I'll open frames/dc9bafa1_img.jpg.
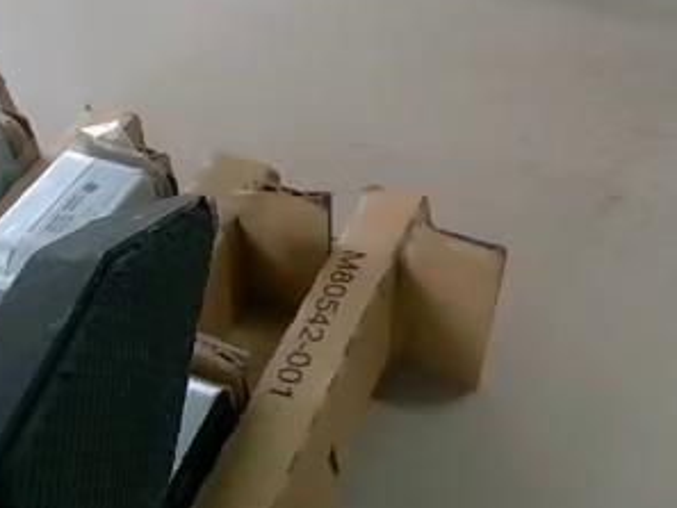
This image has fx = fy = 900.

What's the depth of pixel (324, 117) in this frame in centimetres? 30.8
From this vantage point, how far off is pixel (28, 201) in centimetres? 22.1
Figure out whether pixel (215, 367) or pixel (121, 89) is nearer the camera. pixel (215, 367)
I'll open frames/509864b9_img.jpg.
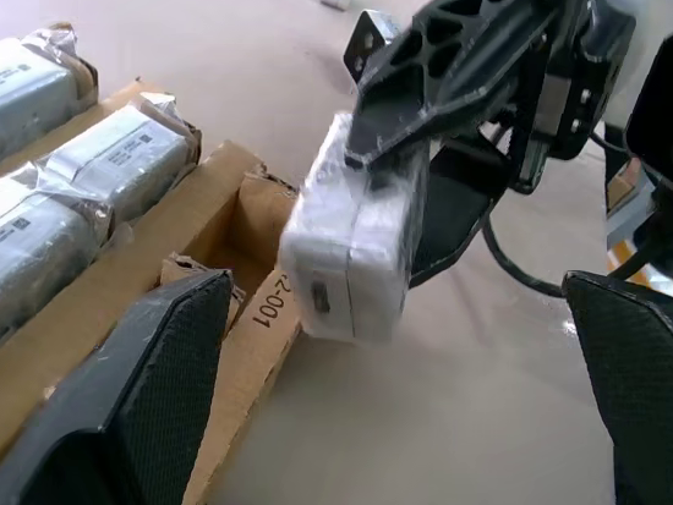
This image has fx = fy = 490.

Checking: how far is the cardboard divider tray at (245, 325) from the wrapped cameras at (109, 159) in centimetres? 6.5
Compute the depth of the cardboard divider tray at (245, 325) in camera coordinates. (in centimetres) 14.5
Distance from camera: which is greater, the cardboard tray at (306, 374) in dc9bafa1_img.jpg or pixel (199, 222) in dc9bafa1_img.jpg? cardboard tray at (306, 374) in dc9bafa1_img.jpg
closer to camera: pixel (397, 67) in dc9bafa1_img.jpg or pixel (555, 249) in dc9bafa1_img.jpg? pixel (555, 249) in dc9bafa1_img.jpg
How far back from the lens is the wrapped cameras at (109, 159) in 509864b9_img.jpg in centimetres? 14.7
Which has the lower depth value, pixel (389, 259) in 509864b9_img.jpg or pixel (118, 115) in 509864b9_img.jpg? pixel (389, 259) in 509864b9_img.jpg
